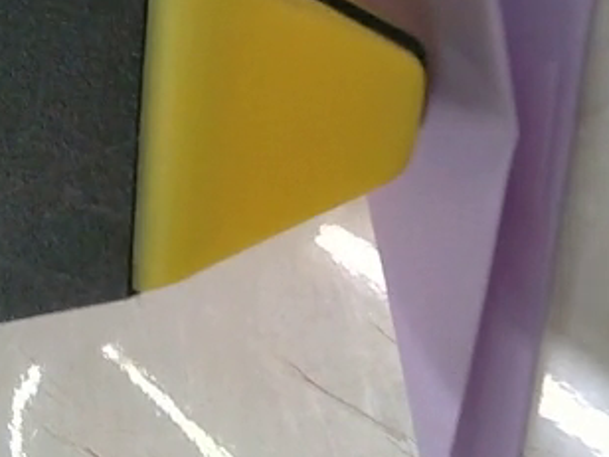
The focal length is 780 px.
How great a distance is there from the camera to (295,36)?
79 millimetres

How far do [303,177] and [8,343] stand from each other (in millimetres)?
158

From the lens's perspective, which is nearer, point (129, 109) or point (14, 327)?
point (129, 109)

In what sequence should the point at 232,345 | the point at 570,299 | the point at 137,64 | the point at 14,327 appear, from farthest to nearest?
the point at 14,327
the point at 232,345
the point at 570,299
the point at 137,64

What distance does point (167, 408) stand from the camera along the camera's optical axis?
0.177m

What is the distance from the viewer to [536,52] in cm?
11.5

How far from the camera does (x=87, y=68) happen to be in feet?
0.235

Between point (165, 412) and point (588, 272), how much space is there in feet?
0.334

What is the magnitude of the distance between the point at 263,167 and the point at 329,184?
0.011m

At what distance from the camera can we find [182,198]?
0.252ft

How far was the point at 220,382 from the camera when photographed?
0.165 m

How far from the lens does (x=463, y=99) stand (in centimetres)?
12.3

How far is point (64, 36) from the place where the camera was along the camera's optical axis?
71mm

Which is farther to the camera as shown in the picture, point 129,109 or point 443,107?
point 443,107

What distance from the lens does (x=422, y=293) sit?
0.435 feet

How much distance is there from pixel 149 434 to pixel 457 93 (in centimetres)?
10.9

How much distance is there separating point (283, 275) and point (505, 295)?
0.044 m

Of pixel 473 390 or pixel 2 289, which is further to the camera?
pixel 473 390

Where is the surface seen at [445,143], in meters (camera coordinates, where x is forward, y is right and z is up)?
(0.126, 0.022, 0.014)

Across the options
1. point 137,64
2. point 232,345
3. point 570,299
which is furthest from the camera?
point 232,345

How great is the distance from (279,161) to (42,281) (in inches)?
1.11

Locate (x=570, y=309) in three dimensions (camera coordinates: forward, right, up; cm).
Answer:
(11.8, 3.9, -1.2)

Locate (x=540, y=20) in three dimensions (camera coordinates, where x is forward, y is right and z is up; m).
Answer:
(0.115, 0.034, 0.030)
